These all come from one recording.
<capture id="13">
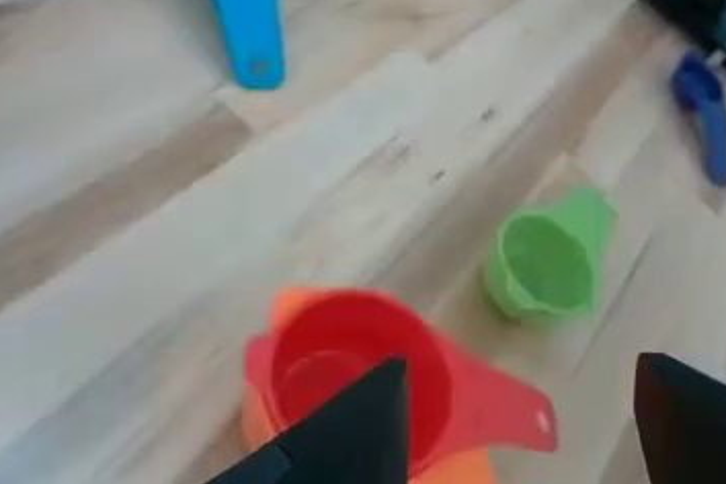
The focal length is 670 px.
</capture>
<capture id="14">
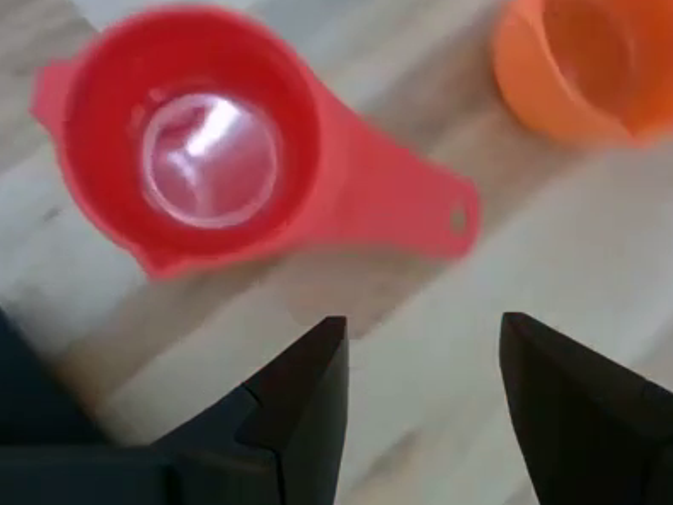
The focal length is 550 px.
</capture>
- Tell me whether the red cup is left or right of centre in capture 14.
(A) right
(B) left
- (B)
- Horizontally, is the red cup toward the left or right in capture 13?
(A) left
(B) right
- (B)
